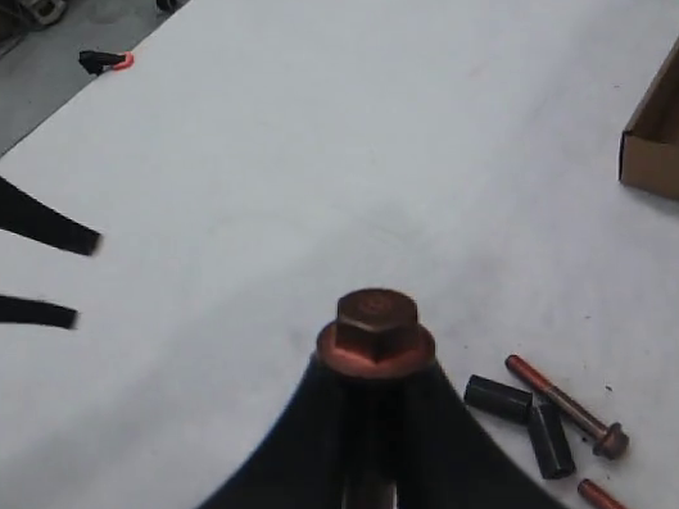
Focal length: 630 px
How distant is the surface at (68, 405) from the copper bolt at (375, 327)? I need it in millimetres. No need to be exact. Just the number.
396
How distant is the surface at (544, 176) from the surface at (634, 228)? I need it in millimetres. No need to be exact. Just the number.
68
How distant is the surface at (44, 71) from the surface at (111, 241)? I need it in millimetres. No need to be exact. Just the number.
1795
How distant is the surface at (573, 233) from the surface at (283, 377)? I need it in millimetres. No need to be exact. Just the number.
204
